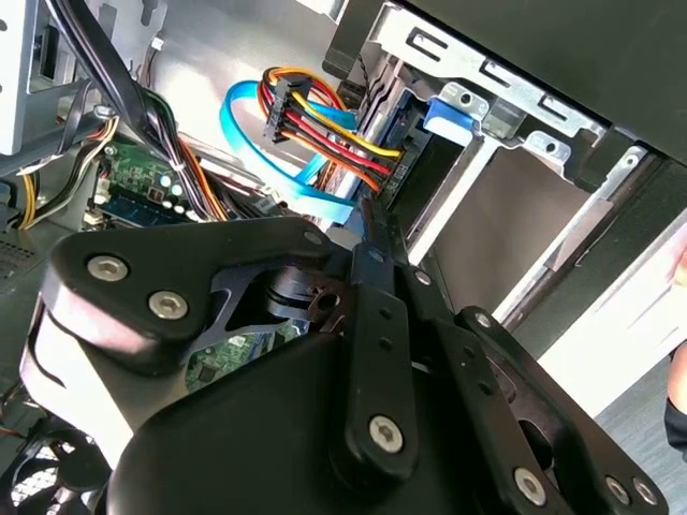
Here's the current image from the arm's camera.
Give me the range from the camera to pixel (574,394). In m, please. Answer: 0.431 m.
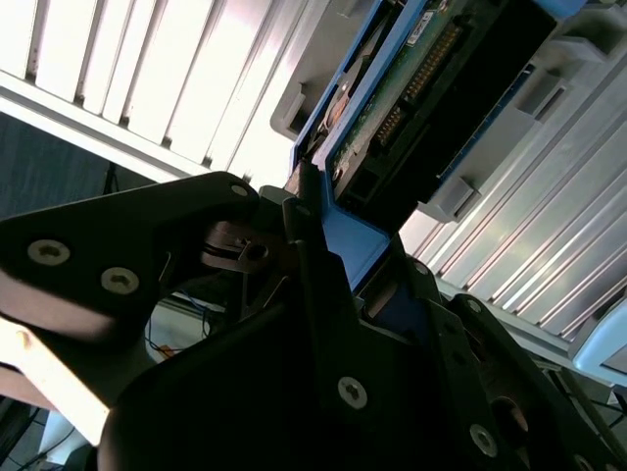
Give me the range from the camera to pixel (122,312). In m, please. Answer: 0.064 m.
